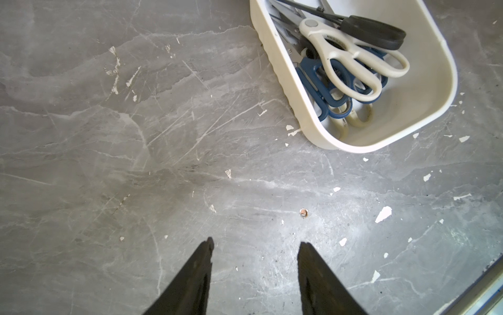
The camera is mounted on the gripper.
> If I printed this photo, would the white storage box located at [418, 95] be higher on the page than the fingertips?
Yes.
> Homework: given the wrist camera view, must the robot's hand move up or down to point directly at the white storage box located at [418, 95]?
Up, in the image.
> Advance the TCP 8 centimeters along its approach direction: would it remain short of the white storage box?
yes
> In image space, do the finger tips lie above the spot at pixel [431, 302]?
Yes.
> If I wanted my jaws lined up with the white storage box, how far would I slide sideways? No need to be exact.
Close to 19 centimeters right.
